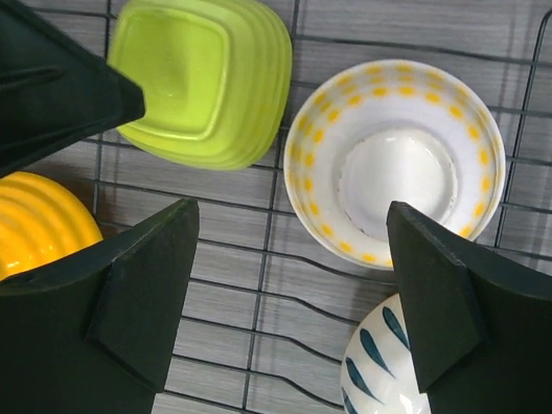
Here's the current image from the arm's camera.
Query: Which side edge of the image, right or left, would the orange-yellow bowl @ 23,221 reach first if pushed sideways along the shortest route out? Format: JSON
Result: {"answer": "left"}
Query: If the orange-yellow bowl @ 23,221 were pushed sideways toward the image's nearest edge, would it go right or left? Format: JSON
Result: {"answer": "left"}
